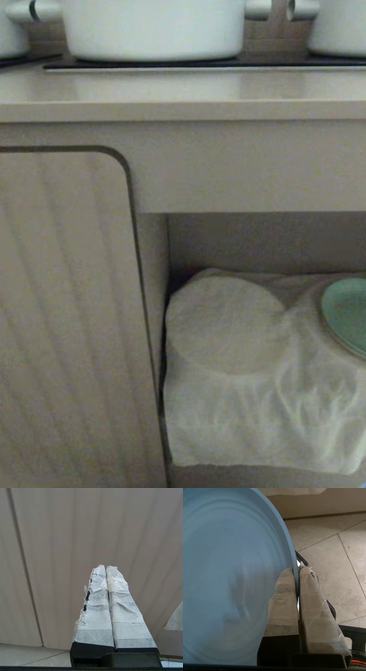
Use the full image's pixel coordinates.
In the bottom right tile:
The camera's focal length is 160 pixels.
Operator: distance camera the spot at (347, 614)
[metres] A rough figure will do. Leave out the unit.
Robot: 0.62
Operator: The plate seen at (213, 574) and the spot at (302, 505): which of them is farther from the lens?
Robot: spot at (302, 505)
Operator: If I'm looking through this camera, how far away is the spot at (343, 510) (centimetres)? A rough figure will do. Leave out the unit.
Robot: 56
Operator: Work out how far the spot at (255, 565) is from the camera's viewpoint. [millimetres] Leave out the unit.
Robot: 168
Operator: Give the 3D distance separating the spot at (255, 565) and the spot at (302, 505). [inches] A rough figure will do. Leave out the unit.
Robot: 18
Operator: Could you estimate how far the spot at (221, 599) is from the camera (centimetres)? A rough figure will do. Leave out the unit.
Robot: 19
